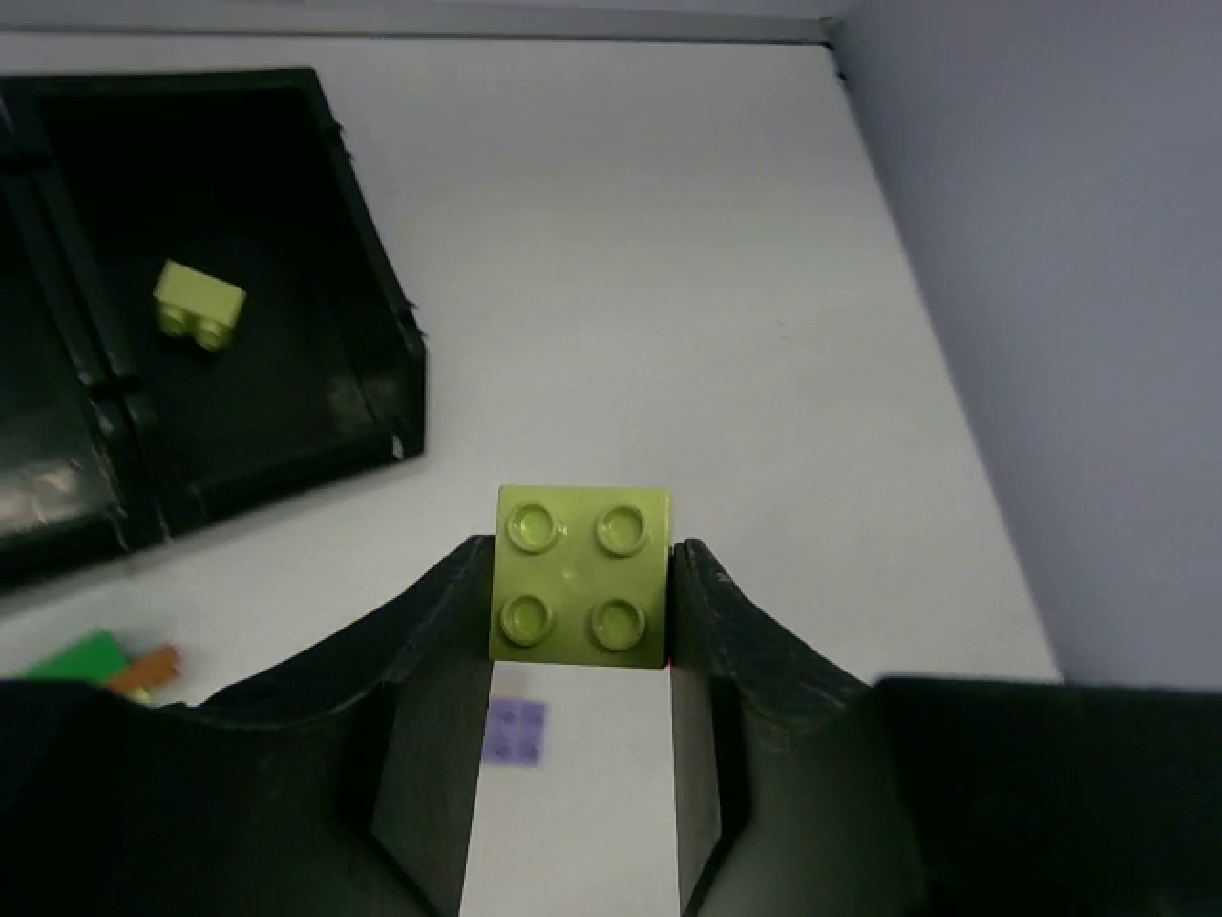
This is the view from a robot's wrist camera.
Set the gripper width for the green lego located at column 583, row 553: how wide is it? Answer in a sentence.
The green lego located at column 583, row 553 is approximately 3.0 centimeters in width.
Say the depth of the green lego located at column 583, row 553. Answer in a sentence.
The camera is separated from the green lego located at column 583, row 553 by 13.1 centimeters.
